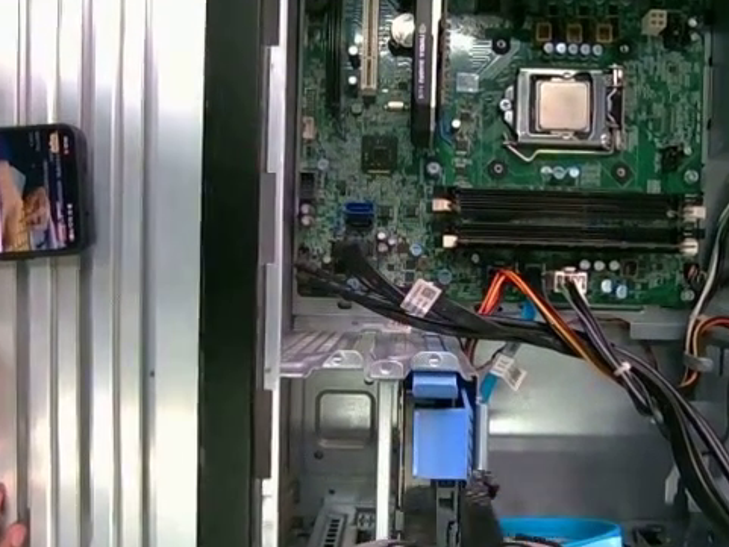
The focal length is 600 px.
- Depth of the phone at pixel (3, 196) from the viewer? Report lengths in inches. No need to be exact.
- That's 15 inches.
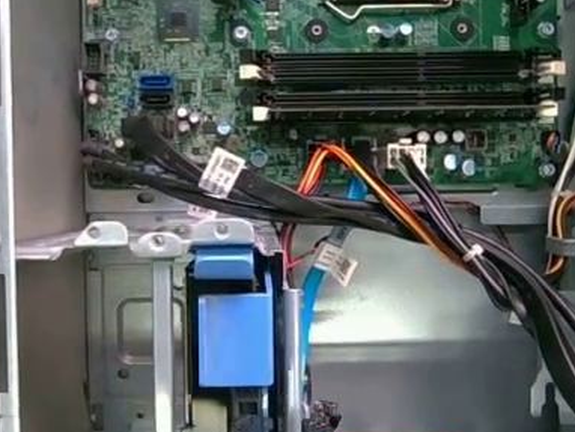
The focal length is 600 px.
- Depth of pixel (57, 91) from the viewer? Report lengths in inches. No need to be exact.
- That's 10 inches.
